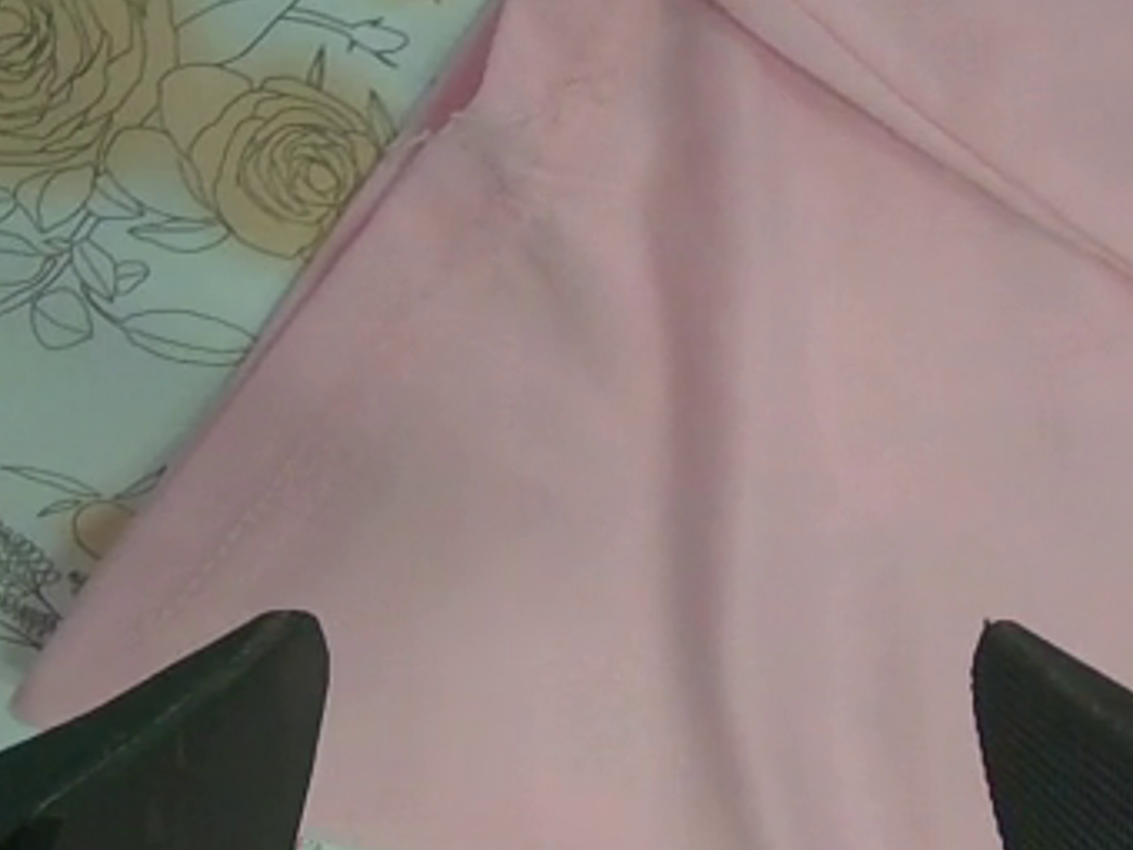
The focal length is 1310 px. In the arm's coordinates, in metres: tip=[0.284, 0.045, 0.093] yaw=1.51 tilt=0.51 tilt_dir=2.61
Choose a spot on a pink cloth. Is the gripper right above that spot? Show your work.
Pink cloth: at (1101, 165)
Spot straight below the gripper: (533, 418)
Gap right in the image ≈ 0.096 m
Gap up in the image ≈ 0.039 m
Image right, in the arm's axes = (cos(yaw), sin(yaw)) = (cos(1.51), sin(1.51)) = (0.061, 0.998)
Image up, in the arm's axes = (-sin(yaw), cos(yaw)) = (-0.998, 0.061)
Move = gap right * image right + gap up * image up = 0.096 * (0.061, 0.998) + 0.039 * (-0.998, 0.061) = (-0.033, 0.098) m
Target = tip + move = (0.284, 0.045) + (-0.033, 0.098) = (0.251, 0.143) m
Length of the move = sqrt((-0.033)^2 + 0.098^2) = 0.103 m
Lined up (within 0.02 m)? 0.103 >= 0.02, so no
